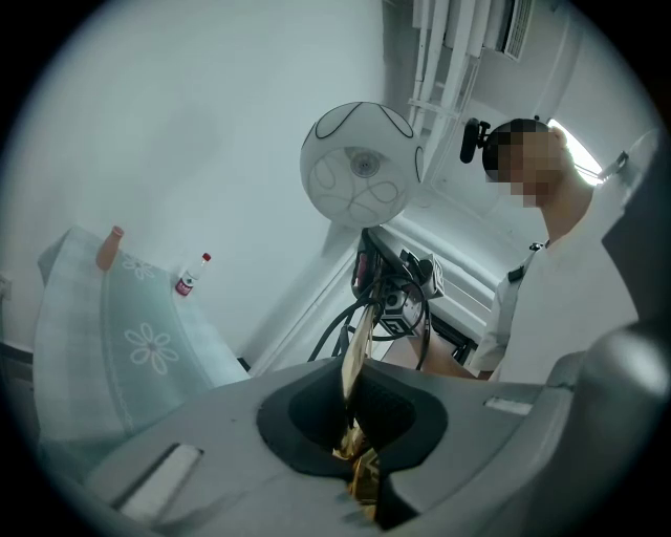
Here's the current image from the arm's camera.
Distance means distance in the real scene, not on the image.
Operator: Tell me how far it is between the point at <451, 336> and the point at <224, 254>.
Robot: ~2522 millimeters.
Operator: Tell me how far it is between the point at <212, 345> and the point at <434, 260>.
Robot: ~755 millimeters.
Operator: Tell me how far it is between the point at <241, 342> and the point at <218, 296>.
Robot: ~716 millimeters.
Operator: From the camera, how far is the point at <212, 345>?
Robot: ~476 millimeters.
